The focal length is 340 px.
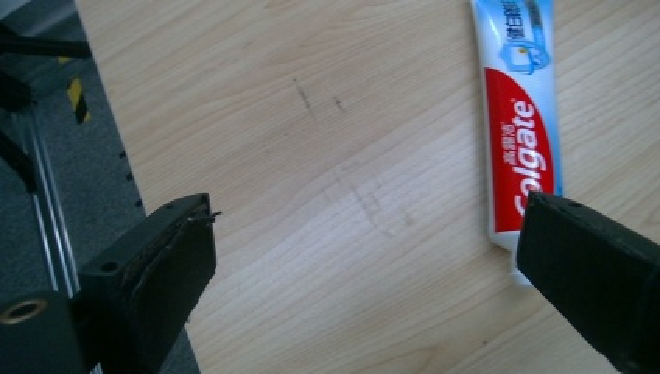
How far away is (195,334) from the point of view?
226mm

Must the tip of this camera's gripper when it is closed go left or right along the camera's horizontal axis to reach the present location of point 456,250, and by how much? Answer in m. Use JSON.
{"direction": "right", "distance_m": 0.069}

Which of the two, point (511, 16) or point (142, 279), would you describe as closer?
point (142, 279)

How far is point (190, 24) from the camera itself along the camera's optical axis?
304 millimetres

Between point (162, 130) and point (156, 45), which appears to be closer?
point (162, 130)

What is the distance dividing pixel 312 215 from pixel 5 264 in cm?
126.1

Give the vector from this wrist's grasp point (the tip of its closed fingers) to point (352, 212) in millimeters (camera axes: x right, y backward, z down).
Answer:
(5, -114, 10)

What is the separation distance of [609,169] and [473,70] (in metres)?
0.105

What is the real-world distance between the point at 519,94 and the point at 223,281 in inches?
8.76

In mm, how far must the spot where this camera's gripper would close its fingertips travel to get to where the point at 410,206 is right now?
116

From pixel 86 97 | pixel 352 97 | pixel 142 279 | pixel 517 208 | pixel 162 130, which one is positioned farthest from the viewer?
pixel 86 97

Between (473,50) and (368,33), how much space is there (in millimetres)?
80

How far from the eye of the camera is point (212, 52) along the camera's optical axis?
0.290m

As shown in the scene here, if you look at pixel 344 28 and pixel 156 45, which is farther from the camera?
pixel 156 45

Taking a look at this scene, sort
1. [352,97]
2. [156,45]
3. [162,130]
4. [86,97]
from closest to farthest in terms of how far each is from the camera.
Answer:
[352,97] → [162,130] → [156,45] → [86,97]

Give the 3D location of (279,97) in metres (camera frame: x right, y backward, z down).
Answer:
(-0.040, -0.264, -0.070)

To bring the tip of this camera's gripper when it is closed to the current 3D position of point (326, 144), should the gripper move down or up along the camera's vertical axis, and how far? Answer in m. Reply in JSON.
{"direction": "up", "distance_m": 0.039}

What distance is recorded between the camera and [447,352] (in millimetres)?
194

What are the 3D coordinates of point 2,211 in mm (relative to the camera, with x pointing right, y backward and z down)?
(-1042, -1067, 76)

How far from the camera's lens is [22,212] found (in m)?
1.050

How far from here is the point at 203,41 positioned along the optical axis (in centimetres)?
29.5

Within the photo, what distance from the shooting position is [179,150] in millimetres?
269

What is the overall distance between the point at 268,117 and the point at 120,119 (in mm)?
137

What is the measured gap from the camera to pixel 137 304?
0.205 feet

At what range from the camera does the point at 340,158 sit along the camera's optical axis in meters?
0.240

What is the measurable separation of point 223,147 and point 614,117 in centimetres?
26.7

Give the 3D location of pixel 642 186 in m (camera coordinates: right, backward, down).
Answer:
(0.184, -0.197, -0.001)
